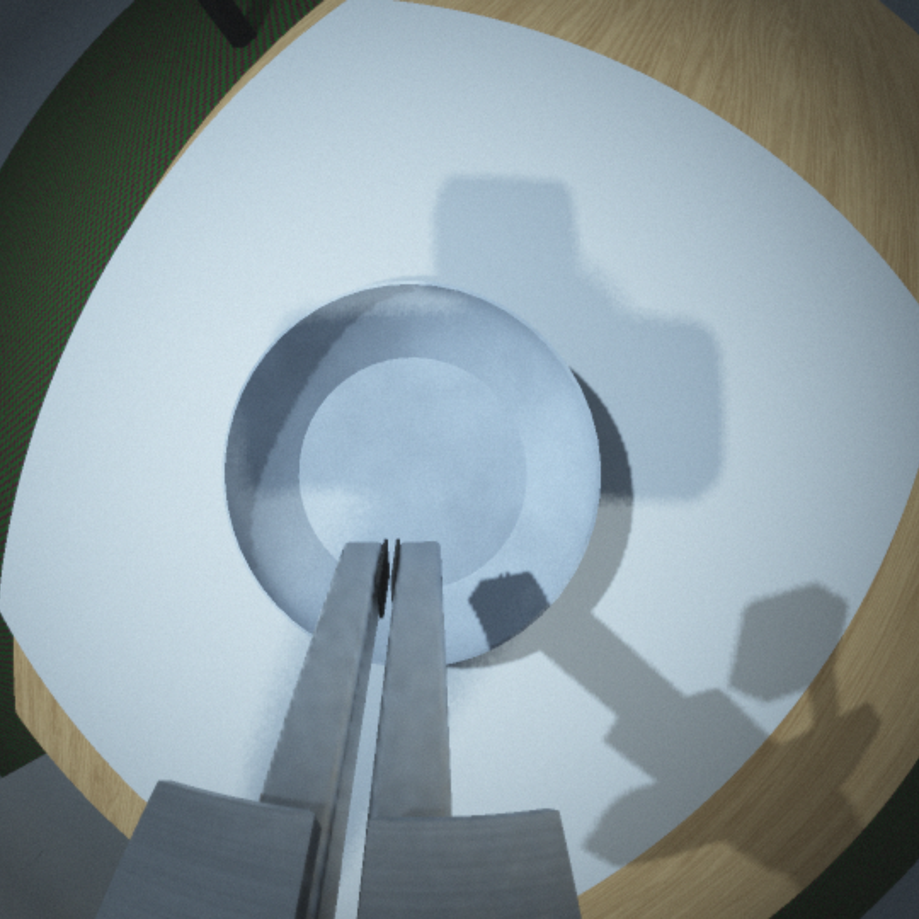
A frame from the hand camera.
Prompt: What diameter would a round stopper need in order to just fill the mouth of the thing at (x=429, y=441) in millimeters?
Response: 118 mm

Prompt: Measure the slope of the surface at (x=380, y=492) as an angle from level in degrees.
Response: 0 degrees

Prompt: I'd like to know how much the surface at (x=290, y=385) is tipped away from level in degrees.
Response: 44 degrees

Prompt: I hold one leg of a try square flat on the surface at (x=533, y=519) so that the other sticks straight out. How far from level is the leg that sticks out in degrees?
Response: 52 degrees

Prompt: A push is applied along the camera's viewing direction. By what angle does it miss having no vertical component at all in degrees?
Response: 85 degrees

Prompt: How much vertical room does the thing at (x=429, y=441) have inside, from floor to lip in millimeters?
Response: 21 mm

